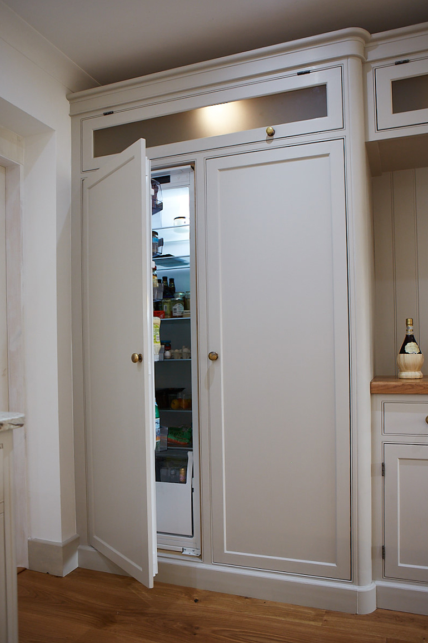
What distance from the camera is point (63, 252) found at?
2.40 metres

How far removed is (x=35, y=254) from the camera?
2.39 m

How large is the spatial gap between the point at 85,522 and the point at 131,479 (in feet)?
1.90

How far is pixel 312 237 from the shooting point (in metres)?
2.01

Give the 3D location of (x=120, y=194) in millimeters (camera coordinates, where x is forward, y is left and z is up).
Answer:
(2076, 421, 575)

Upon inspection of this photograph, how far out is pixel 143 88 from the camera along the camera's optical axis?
90.0 inches

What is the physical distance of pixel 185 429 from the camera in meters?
2.45

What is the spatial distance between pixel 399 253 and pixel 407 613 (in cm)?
167

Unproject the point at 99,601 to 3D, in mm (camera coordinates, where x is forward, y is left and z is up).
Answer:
(2062, 515, -1259)

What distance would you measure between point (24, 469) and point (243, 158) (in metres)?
1.91

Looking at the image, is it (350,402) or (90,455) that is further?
(90,455)

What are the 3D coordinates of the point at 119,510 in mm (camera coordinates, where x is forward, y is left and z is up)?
(2127, 440, -877)

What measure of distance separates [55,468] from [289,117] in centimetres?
204

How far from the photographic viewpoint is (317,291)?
199cm

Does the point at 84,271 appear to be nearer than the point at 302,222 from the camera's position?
No

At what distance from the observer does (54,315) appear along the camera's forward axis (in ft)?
7.67

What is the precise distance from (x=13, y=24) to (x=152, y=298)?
1379 mm

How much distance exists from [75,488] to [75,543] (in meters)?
0.28

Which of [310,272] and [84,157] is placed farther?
[84,157]

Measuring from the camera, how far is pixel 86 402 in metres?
2.36

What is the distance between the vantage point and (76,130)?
2.46 metres
